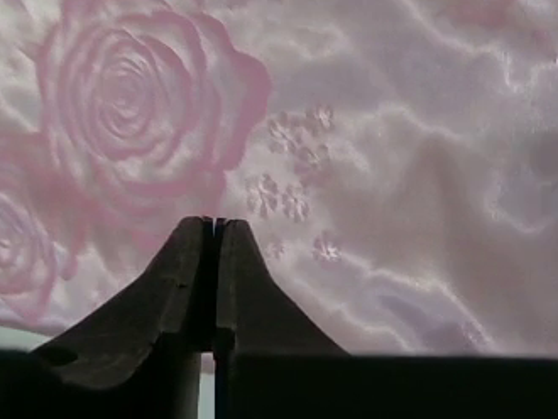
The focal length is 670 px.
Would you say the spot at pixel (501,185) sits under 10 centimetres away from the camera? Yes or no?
No
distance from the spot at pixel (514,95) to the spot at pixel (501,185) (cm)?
Close to 3.3 centimetres.
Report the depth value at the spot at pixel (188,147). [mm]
The depth is 309 millimetres.
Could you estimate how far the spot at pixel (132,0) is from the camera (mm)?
303 millimetres.
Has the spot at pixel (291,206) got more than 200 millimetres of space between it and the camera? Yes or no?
Yes
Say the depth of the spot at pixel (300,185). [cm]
28.7 centimetres, roughly.
